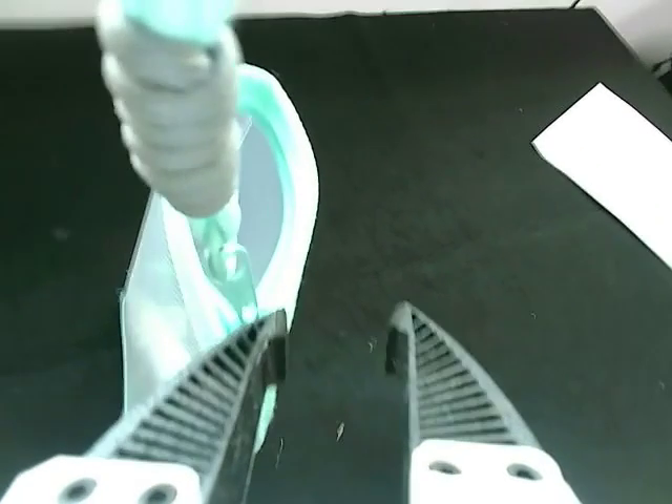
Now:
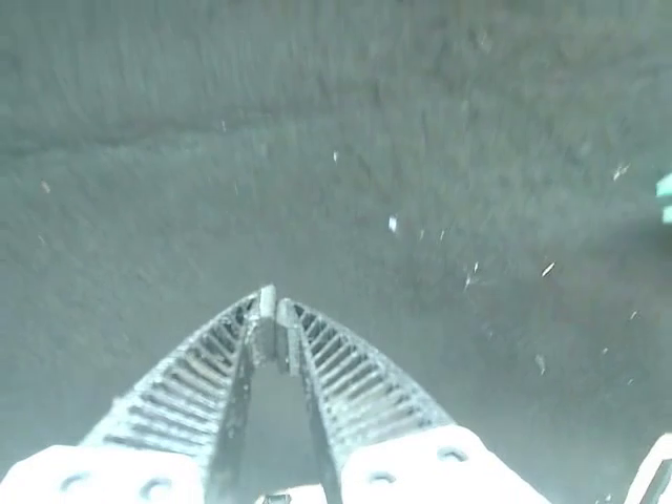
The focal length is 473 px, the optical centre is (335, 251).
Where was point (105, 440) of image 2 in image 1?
on the gripper
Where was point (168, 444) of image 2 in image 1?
on the gripper
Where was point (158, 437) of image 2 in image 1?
on the gripper
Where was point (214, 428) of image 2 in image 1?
on the gripper
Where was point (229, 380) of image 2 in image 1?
on the gripper
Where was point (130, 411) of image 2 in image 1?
on the gripper
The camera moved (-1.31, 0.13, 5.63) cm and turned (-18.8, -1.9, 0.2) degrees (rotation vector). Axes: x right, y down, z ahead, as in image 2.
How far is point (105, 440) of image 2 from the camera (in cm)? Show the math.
Match in image 1: it moves with the camera, so can't triangulate
Estimated depth ≈ 8.4 cm
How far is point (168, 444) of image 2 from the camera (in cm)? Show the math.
Match in image 1: it moves with the camera, so can't triangulate
Estimated depth ≈ 8.4 cm
